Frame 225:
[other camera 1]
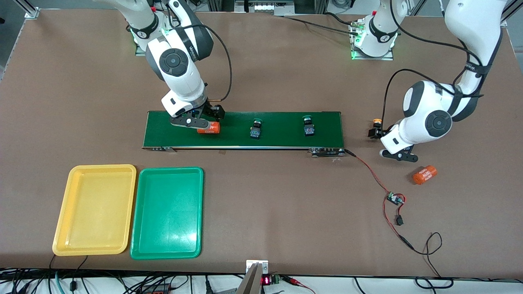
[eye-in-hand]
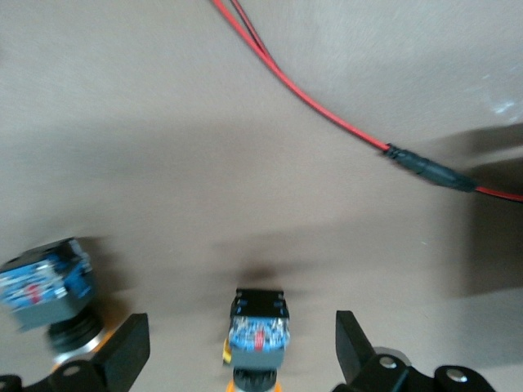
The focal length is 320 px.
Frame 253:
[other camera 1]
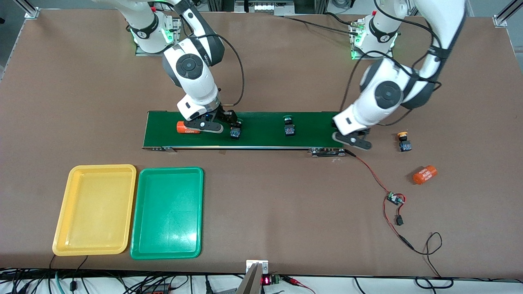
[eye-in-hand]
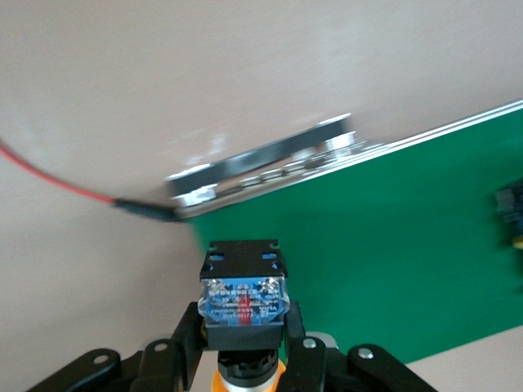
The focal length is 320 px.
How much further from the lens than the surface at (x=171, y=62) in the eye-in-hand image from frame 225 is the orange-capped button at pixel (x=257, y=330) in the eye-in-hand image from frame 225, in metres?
0.027 meters
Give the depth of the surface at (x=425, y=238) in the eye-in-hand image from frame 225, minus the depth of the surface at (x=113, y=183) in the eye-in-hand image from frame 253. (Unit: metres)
-0.046 meters
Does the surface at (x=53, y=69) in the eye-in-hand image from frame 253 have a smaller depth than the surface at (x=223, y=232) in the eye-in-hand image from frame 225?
no
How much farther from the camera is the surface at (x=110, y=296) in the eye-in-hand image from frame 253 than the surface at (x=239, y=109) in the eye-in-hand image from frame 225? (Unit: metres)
0.097 meters
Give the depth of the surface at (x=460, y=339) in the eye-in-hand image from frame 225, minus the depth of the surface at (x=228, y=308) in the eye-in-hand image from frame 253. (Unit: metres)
0.103 meters
